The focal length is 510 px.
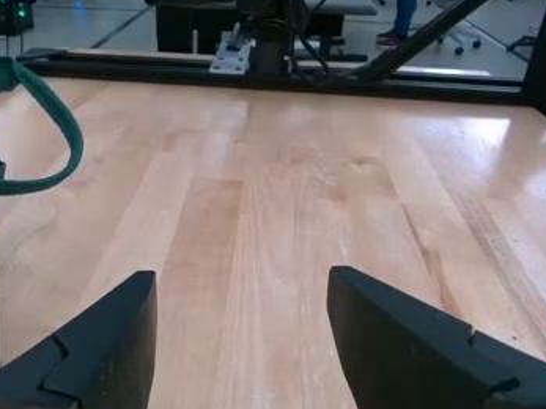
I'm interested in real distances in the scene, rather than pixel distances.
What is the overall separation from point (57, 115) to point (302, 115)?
1.300ft

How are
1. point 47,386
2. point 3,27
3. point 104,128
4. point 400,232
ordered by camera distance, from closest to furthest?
point 47,386 < point 400,232 < point 104,128 < point 3,27

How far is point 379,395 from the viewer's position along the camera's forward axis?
0.287 ft

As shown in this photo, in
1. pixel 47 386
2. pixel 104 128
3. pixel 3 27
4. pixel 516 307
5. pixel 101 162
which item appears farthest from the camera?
pixel 3 27

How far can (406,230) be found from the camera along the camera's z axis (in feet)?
1.42

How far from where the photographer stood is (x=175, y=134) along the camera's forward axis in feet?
1.86

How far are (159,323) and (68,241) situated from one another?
11.4 cm

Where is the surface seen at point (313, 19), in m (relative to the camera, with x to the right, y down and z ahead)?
(0.077, -0.366, 1.027)

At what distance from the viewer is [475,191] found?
50.6 centimetres

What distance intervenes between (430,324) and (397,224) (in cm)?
36.9

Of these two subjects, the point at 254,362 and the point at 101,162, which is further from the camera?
the point at 101,162

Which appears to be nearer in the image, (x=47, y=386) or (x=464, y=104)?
(x=47, y=386)

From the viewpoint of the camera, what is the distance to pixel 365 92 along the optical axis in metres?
0.73

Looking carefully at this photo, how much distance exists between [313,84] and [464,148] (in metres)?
0.23

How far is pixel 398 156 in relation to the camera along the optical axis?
22.09 inches

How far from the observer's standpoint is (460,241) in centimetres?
42.6

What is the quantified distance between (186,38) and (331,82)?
45.5cm

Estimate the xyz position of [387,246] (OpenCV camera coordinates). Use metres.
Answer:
(0.086, 0.032, 0.412)

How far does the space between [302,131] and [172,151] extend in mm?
162

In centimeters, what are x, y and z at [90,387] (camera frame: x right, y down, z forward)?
(-2.2, 2.2, 5.9)

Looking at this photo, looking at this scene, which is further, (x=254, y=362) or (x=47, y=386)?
(x=254, y=362)

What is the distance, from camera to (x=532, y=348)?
33.0 cm

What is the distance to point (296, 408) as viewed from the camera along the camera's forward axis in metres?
0.27
